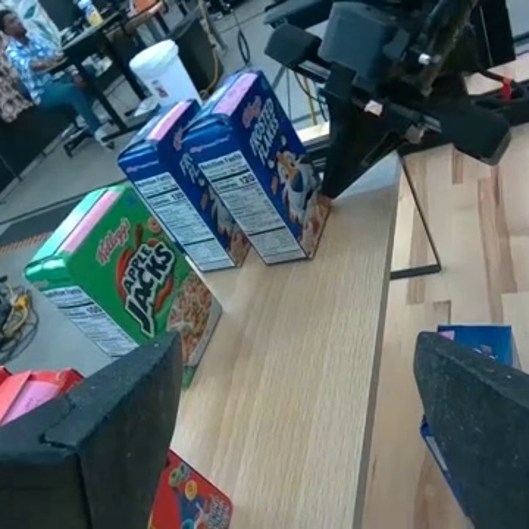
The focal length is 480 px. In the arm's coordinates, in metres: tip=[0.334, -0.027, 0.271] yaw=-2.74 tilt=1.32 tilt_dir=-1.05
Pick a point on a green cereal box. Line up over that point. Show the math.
Green cereal box: pixel (108, 269)
Going straight down, the gripper lands: below the picture
Gap right in the picture ≈ -0.122 m
Gap up in the picture ≈ 0.145 m
Picture right, in the arm's axes = (cos(yaw), sin(yaw)) = (cos(-2.74), sin(-2.74)) = (-0.920, -0.391)
Picture up, in the arm's axes = (-sin(yaw), cos(yaw)) = (0.391, -0.920)
Move = gap right · picture right + gap up · picture up = -0.122 · (-0.920, -0.391) + 0.145 · (0.391, -0.920) = (0.169, -0.086) m
New position = tip + move = (0.334, -0.027) + (0.169, -0.086) = (0.503, -0.113) m
Length of the move = √(0.169² + (-0.086)²) = 0.190 m
Lined up already (within 0.02 m)? 0.190 ≥ 0.02, so no
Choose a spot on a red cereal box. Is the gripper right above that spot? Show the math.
Red cereal box: pixel (28, 388)
Going straight down, the gripper lands: below the picture
Gap right in the picture ≈ -0.120 m
Gap up in the picture ≈ 0.045 m
Picture right, in the arm's axes = (cos(yaw), sin(yaw)) = (cos(-2.74), sin(-2.74)) = (-0.920, -0.391)
Picture up, in the arm's axes = (-sin(yaw), cos(yaw)) = (0.391, -0.920)
Move = gap right · picture right + gap up · picture up = -0.120 · (-0.920, -0.391) + 0.045 · (0.391, -0.920) = (0.128, 0.006) m
New position = tip + move = (0.334, -0.027) + (0.128, 0.006) = (0.462, -0.021) m
Length of the move = √(0.128² + 0.006²) = 0.128 m
Lined up (within 0.02 m)? 0.128 ≥ 0.02, so no
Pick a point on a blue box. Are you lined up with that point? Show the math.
Blue box: pixel (156, 163)
Going straight down, the gripper lands: below the picture
Gap right in the picture ≈ -0.097 m
Gap up in the picture ≈ 0.237 m
Picture right, in the arm's axes = (cos(yaw), sin(yaw)) = (cos(-2.74), sin(-2.74)) = (-0.920, -0.391)
Picture up, in the arm's axes = (-sin(yaw), cos(yaw)) = (0.391, -0.920)
Move = gap right · picture right + gap up · picture up = -0.097 · (-0.920, -0.391) + 0.237 · (0.391, -0.920) = (0.182, -0.180) m
New position = tip + move = (0.334, -0.027) + (0.182, -0.180) = (0.516, -0.207) m
Length of the move = √(0.182² + (-0.180)²) = 0.256 m
Lined up (within 0.02 m)? 0.256 ≥ 0.02, so no
